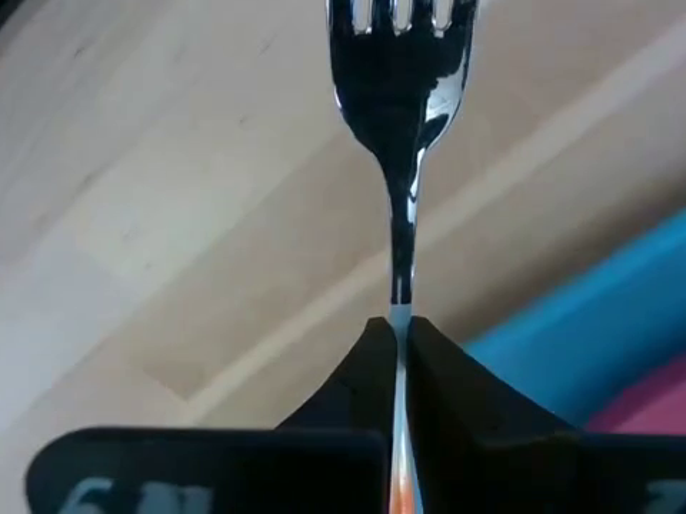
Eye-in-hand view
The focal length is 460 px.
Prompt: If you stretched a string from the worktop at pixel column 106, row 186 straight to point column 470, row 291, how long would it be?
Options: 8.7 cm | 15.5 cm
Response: 15.5 cm

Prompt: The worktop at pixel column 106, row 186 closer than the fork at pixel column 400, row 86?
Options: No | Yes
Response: No

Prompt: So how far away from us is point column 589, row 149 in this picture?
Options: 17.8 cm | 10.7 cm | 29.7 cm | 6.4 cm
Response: 17.8 cm

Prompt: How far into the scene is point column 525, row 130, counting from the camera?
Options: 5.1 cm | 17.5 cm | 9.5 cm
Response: 17.5 cm

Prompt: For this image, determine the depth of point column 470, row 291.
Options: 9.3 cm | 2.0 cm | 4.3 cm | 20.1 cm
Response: 20.1 cm

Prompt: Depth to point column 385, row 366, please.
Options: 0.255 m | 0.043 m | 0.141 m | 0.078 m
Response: 0.078 m

